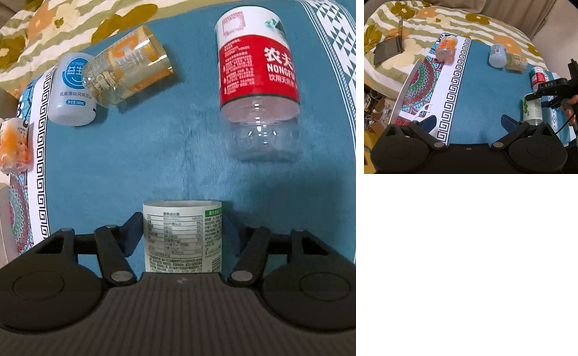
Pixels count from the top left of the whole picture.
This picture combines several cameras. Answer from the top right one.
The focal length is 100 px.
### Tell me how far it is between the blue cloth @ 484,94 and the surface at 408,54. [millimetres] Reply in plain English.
The distance separating the blue cloth @ 484,94 and the surface at 408,54 is roughly 524mm.

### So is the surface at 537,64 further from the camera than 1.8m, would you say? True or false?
False

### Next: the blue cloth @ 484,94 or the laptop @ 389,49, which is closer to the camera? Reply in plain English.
Between the blue cloth @ 484,94 and the laptop @ 389,49, the one closer to the camera is the blue cloth.

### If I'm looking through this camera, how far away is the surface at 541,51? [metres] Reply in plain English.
Along the camera's viewing axis, the surface at 541,51 is 1.046m out.

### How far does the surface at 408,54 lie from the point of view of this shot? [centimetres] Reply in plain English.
The surface at 408,54 is at a depth of 50.2cm.

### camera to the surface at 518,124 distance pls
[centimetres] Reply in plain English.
The surface at 518,124 sits 9.5cm from the camera.

